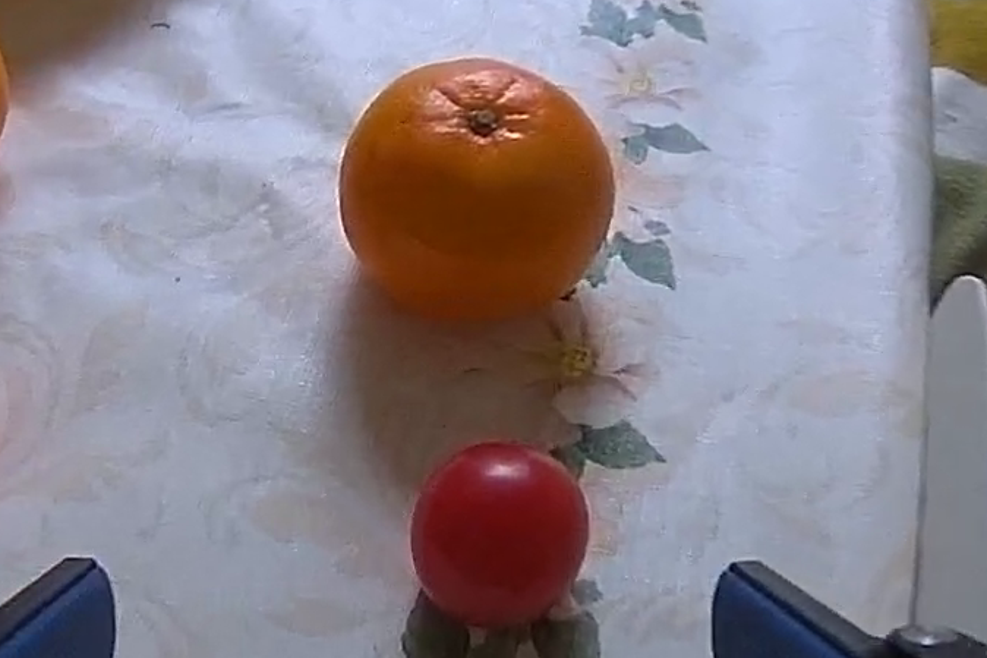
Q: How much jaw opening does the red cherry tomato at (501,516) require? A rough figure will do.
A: approximately 3 centimeters
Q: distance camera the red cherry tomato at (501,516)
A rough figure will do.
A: approximately 18 centimeters
